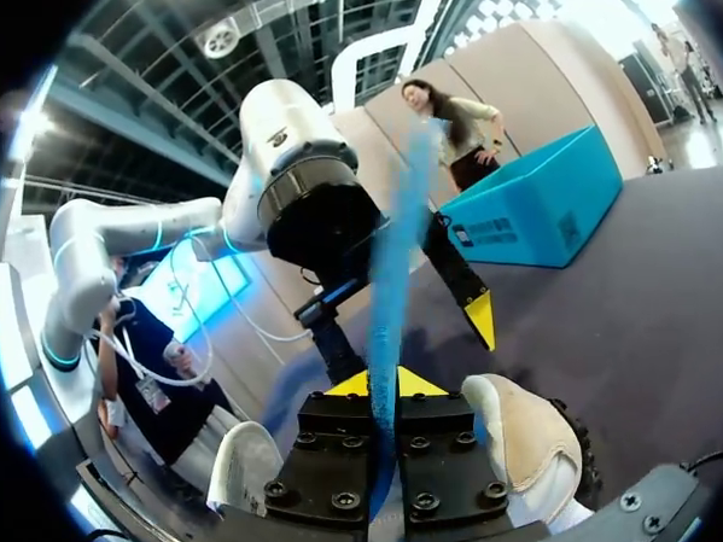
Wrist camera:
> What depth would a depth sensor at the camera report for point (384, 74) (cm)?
About 454.4 centimeters.
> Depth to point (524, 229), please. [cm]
About 31.5 centimeters.
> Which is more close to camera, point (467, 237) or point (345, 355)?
Point (345, 355).
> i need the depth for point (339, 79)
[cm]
About 420.2 centimeters.
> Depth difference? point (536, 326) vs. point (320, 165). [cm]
About 9.6 centimeters.
